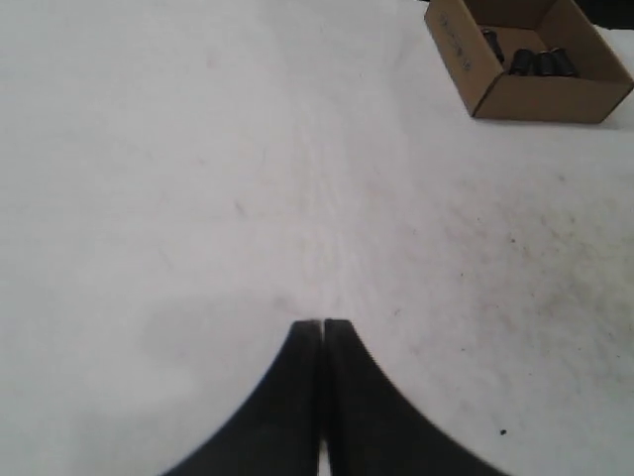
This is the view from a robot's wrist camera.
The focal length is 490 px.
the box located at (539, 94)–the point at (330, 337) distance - 16.2 inches
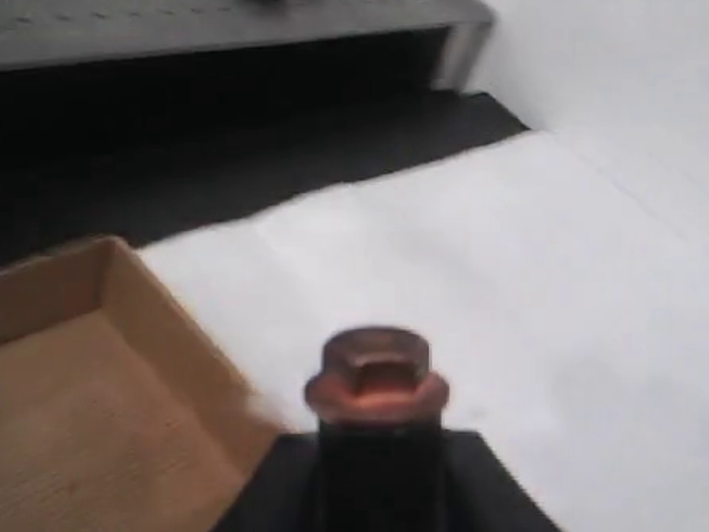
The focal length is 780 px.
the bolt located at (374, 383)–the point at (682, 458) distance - 18.5 inches
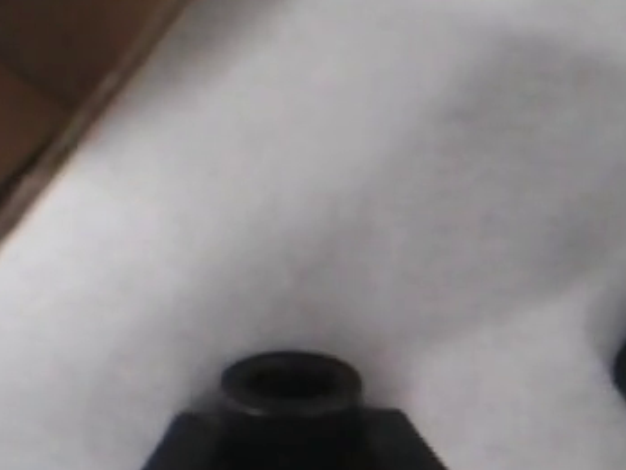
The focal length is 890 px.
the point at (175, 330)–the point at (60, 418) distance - 0.8 inches
